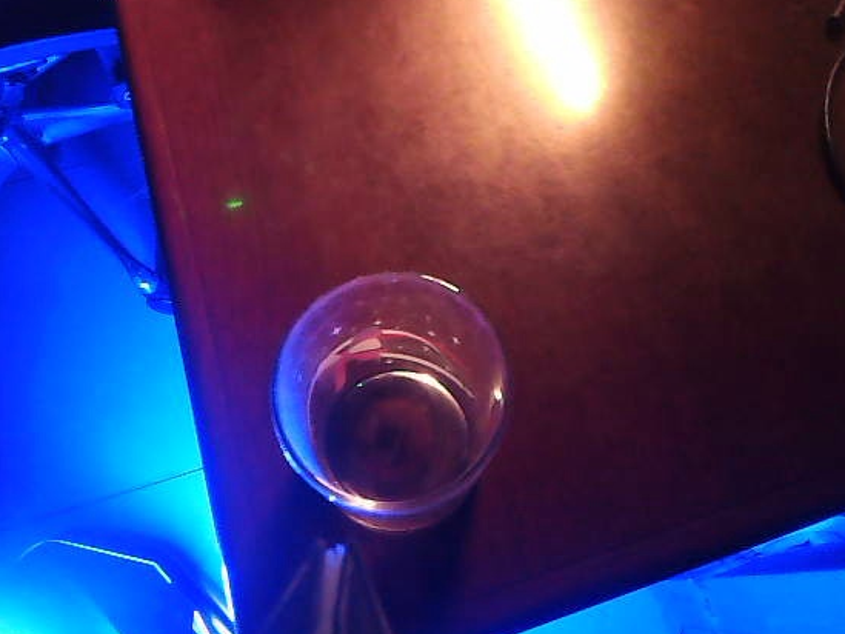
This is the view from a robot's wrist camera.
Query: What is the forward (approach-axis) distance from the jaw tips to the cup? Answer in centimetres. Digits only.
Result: 17.4
